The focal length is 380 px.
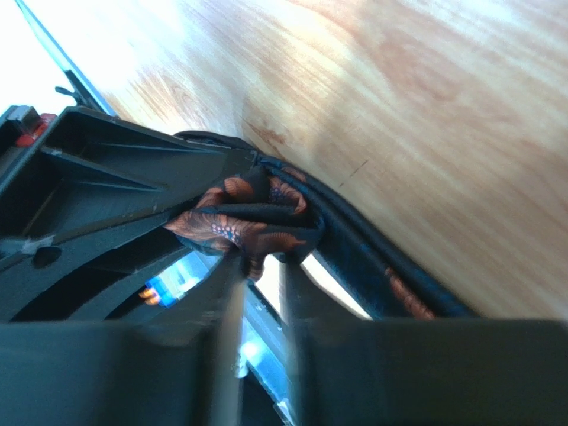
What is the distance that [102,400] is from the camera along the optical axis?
0.030 metres

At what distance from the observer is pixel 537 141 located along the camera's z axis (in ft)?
0.210

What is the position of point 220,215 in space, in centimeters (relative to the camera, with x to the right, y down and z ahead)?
(-2.2, 0.1, 12.9)

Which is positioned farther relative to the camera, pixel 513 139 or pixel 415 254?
pixel 415 254

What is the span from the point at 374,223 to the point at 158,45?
0.141 metres

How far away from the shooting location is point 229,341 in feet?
0.261

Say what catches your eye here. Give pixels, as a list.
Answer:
- tie [234,226]

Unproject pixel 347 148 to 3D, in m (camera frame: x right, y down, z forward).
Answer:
(0.017, -0.018, 0.108)

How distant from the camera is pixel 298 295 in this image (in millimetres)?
94

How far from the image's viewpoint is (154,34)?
7.06 inches

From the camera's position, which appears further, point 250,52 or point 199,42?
point 199,42

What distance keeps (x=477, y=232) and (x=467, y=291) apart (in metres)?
0.023

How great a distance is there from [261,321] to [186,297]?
0.304 metres

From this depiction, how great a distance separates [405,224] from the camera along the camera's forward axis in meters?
0.106

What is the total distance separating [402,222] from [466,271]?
0.066ft

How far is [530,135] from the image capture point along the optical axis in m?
0.064

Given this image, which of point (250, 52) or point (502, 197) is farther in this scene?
point (250, 52)

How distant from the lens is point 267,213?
13.0 centimetres
